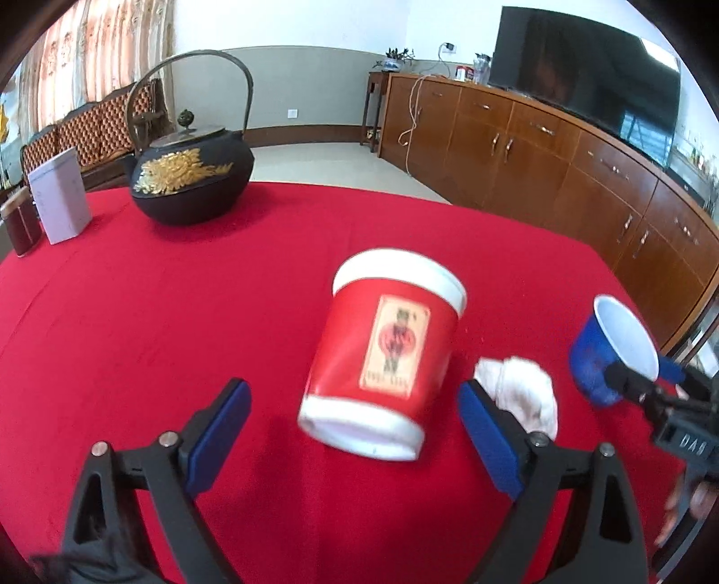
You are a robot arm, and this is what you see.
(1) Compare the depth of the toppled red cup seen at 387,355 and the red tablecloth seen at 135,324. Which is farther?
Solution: The red tablecloth.
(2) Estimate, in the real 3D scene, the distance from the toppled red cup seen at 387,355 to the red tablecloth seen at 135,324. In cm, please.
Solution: Roughly 18.1 cm.
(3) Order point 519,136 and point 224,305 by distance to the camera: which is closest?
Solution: Point 224,305.
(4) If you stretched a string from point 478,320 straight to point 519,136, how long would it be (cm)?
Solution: Roughly 127.9 cm.
